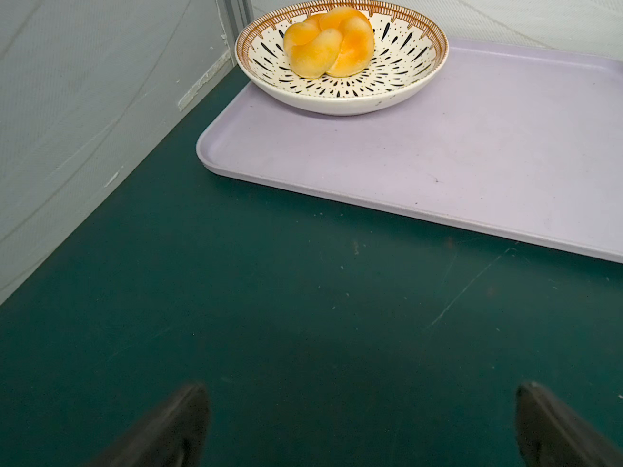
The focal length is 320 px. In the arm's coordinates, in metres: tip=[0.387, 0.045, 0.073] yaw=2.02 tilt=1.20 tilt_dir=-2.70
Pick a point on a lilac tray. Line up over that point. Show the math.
Lilac tray: pixel (537, 151)
Where the gripper would land: (358, 443)
Offset right in the picture: about 0.148 m
Offset up in the picture: about 0.189 m
Picture right, in the arm's axes = (cos(yaw), sin(yaw)) = (cos(2.02), sin(2.02)) = (-0.434, 0.901)
Picture up, in the arm's axes = (-sin(yaw), cos(yaw)) = (-0.901, -0.434)
Move = offset right * picture right + offset up * picture up = 0.148 * (-0.434, 0.901) + 0.189 * (-0.901, -0.434) = (-0.235, 0.051) m
New position = tip + move = (0.387, 0.045) + (-0.235, 0.051) = (0.152, 0.096) m
Distance to move = sqrt((-0.235)^2 + 0.051^2) = 0.240 m
Lined up before the move (within 0.02 m)? 0.240 >= 0.02, so no
